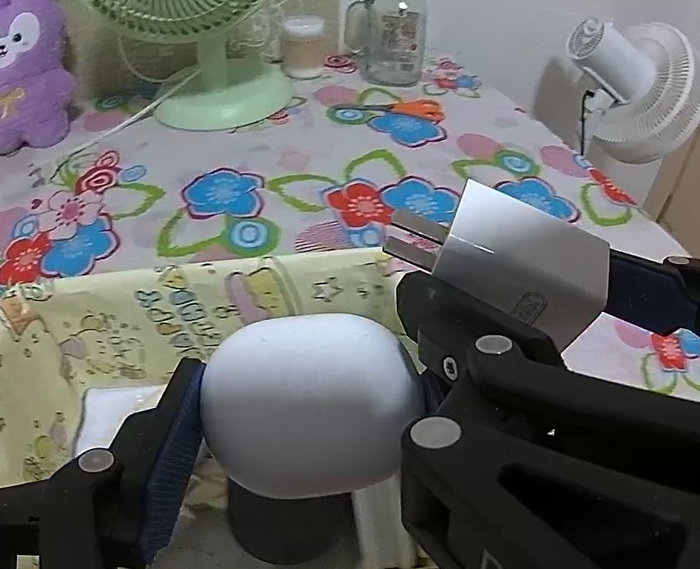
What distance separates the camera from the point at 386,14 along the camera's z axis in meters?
0.509

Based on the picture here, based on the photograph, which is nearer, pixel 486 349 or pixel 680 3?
pixel 486 349

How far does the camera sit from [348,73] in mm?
599

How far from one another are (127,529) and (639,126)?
0.886m

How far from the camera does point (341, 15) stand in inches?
24.18

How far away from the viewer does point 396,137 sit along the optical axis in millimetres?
485

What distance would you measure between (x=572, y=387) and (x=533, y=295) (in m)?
0.049

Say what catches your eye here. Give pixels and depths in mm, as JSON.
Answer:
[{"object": "yellow cartoon-print fabric box", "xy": [119, 319], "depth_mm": 215}, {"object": "dark cylinder", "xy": [282, 520], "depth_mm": 197}, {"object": "charger", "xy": [514, 259], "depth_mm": 112}]

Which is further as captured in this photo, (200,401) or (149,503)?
(200,401)

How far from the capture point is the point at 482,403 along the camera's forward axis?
0.077m

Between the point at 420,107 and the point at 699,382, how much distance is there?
0.420 meters

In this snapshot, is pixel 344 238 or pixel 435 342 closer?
pixel 435 342

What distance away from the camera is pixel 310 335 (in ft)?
0.373

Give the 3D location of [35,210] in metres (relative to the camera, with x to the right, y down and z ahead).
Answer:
(-0.302, -0.067, 0.383)

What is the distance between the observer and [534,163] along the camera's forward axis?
466 mm

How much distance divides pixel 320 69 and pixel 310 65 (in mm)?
15

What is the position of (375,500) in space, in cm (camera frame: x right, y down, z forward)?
(1.2, 9.2, 18.9)

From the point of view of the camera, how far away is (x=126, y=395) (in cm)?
25.3
